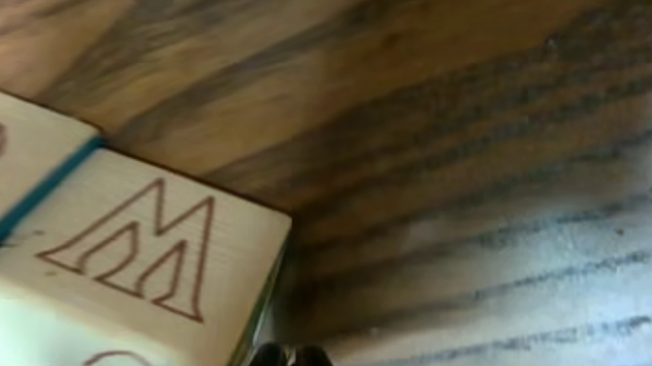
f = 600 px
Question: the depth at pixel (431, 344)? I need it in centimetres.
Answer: Roughly 9.5 centimetres

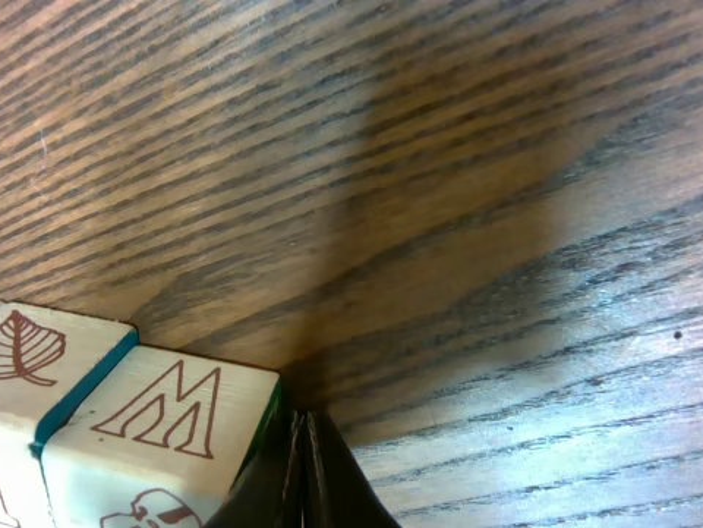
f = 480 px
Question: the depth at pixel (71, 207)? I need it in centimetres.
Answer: Roughly 8.2 centimetres

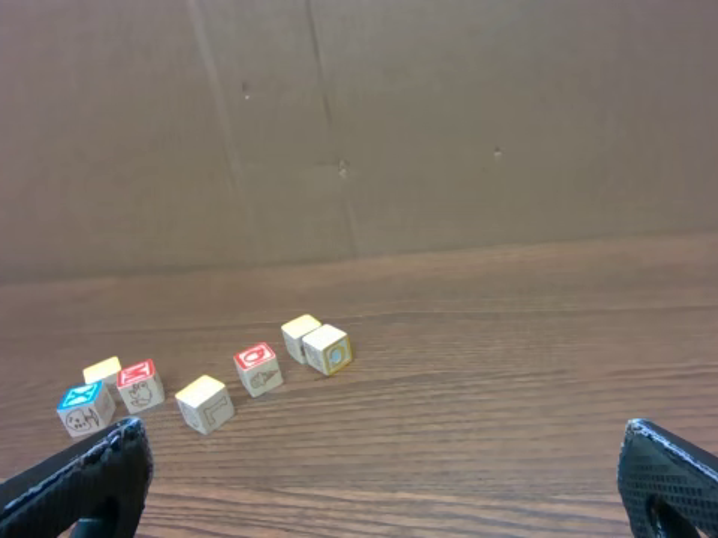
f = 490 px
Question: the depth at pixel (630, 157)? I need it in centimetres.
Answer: Roughly 52.4 centimetres

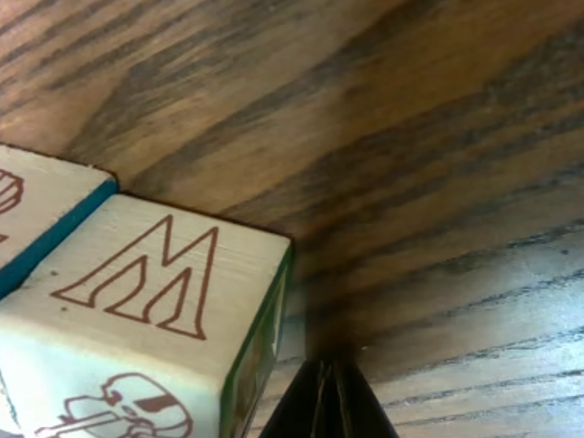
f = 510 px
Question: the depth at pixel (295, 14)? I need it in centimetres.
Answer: Roughly 6.1 centimetres

